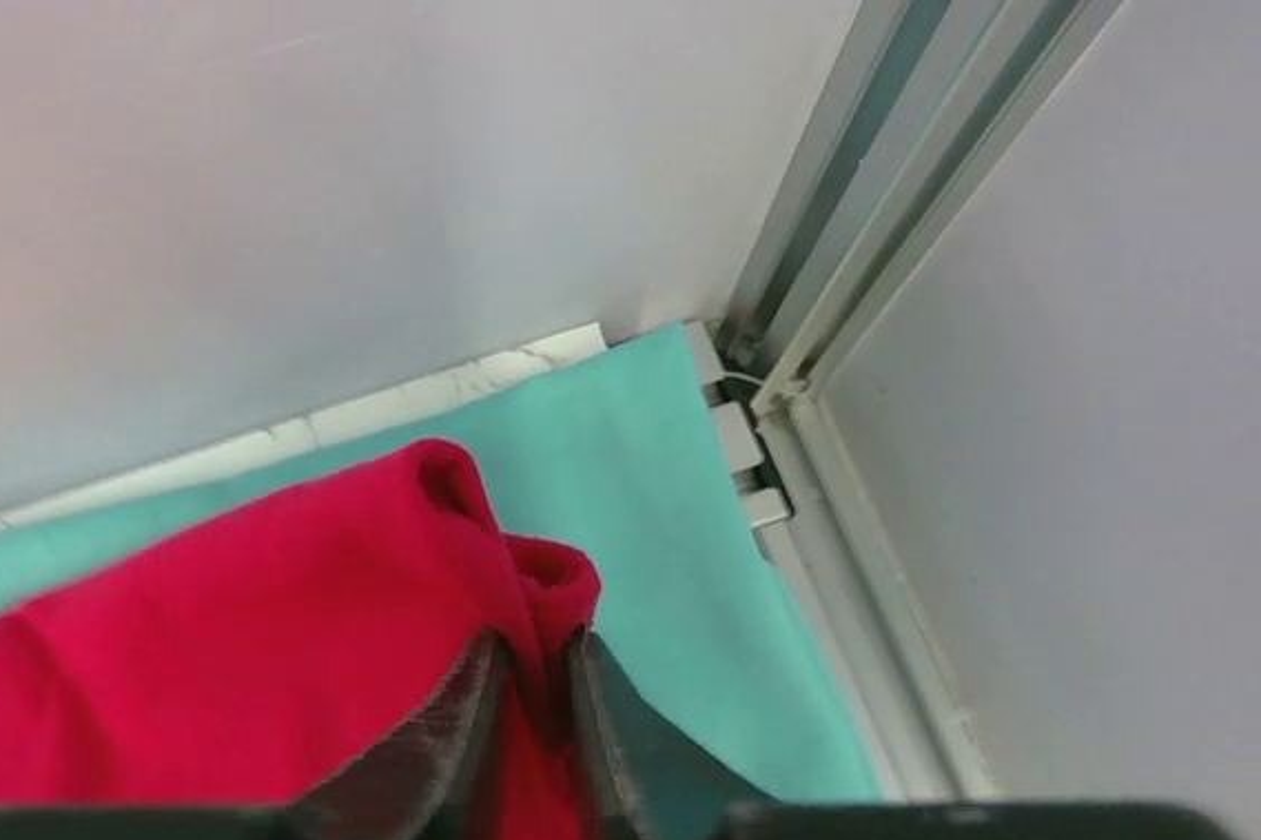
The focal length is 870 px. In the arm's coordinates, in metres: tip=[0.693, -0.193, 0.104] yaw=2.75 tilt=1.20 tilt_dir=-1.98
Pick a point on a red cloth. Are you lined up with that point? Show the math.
Red cloth: at (224, 666)
Where the gripper would land if lowered vertically: (536, 655)
Error right in the image ≈ -0.070 m
Error up in the image ≈ 0.008 m
Image right, in the arm's axes = (cos(yaw), sin(yaw)) = (cos(2.75), sin(2.75)) = (-0.924, 0.382)
Image up, in the arm's axes = (-sin(yaw), cos(yaw)) = (-0.382, -0.924)
Move = error right × image right + error up × image up = -0.070 × (-0.924, 0.382) + 0.008 × (-0.382, -0.924) = (0.062, -0.034) m
New position = tip + move = (0.693, -0.193) + (0.062, -0.034) = (0.755, -0.227) m
Length of the move = √(0.062² + (-0.034)²) = 0.071 m
Lined up (within 0.02 m)? 0.071 ≥ 0.02, so no
